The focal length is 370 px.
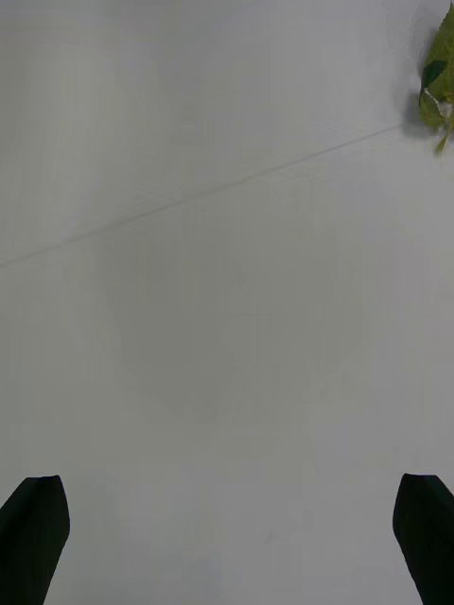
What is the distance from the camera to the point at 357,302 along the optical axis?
303mm

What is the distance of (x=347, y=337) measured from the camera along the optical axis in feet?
0.991

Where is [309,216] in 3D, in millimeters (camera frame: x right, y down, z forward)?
(74, -74, 312)

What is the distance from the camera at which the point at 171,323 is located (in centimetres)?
31.8

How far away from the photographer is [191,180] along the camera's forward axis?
0.324 m

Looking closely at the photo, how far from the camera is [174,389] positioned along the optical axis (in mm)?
314

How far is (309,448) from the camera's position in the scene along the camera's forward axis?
0.299m

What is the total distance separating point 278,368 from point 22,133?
0.318 metres

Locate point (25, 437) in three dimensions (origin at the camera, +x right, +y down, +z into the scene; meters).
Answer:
(-0.174, 0.118, 0.325)

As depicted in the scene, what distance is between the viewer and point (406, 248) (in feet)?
0.991

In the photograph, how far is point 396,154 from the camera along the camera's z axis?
308mm

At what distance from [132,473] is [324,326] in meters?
0.203

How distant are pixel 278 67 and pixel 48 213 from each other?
243 millimetres

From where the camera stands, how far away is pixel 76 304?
12.91 inches

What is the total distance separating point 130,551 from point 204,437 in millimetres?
116

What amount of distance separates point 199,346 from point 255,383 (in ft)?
0.184

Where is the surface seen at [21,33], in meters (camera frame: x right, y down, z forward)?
(-0.192, -0.258, 0.351)

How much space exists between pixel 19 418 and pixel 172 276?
186mm
